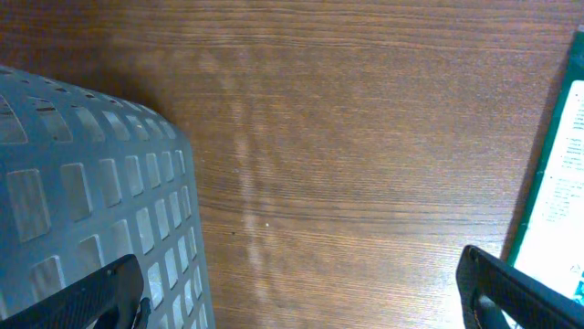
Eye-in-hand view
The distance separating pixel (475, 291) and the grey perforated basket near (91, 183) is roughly 16.8 cm.
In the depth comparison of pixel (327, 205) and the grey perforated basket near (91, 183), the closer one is the grey perforated basket near (91, 183).
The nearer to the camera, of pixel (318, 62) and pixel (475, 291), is pixel (475, 291).
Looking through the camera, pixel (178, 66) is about 29.2 cm away.
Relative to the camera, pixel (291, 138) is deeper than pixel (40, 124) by 15.9 cm.
